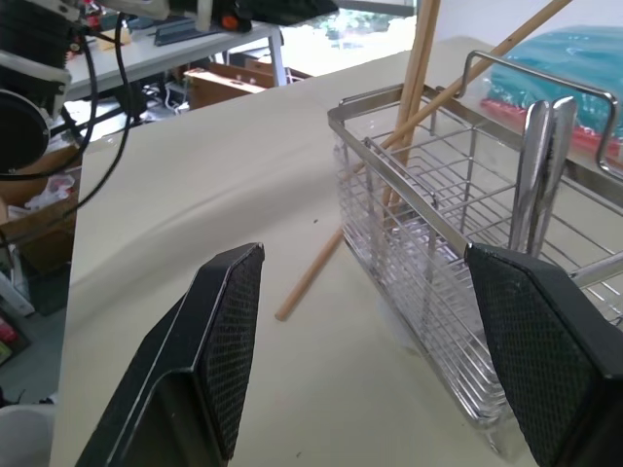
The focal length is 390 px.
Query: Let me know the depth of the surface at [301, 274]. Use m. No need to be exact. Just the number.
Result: 0.36
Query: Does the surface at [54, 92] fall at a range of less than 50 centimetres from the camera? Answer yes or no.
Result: Yes
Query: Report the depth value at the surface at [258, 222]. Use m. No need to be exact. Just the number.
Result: 0.43
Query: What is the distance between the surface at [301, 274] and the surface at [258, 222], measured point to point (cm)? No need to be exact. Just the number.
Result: 10
